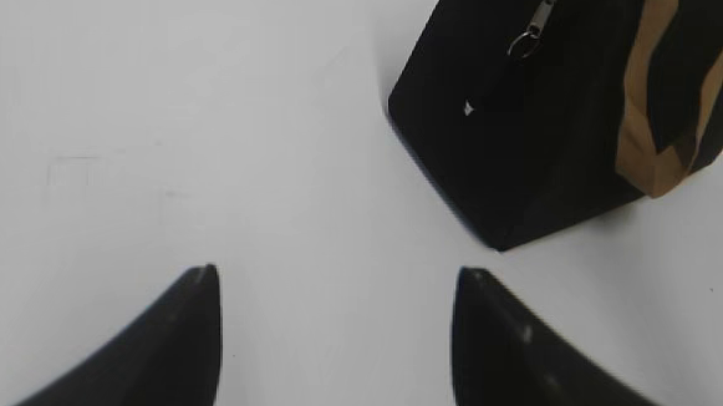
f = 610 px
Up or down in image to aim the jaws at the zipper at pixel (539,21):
Up
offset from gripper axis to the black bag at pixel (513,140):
11.3 cm to the right, then 5.8 cm down
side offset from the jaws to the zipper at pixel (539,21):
11.3 cm to the right
